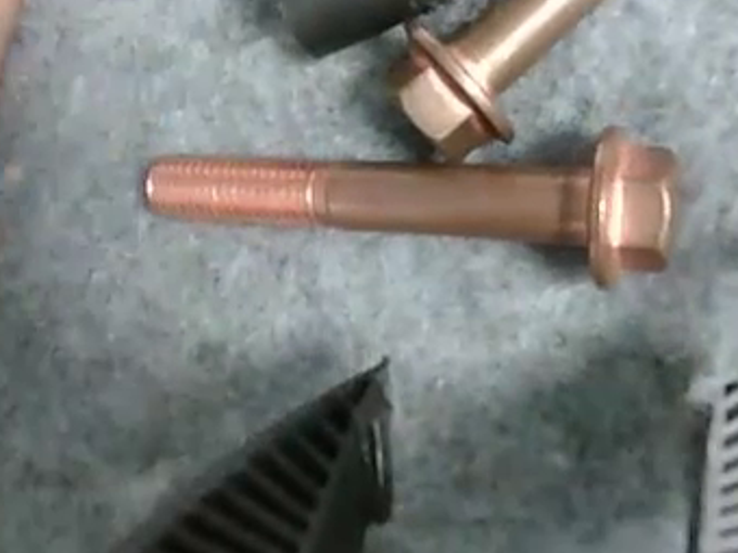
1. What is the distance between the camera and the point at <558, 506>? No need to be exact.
137mm.
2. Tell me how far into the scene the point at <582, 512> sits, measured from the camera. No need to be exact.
136mm.
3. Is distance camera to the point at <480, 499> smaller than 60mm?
No.
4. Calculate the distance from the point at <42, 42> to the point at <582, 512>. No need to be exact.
114mm.
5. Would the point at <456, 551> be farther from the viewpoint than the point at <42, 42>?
No.
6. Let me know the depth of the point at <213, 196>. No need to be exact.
148mm.
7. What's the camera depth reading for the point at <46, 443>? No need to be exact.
161mm.
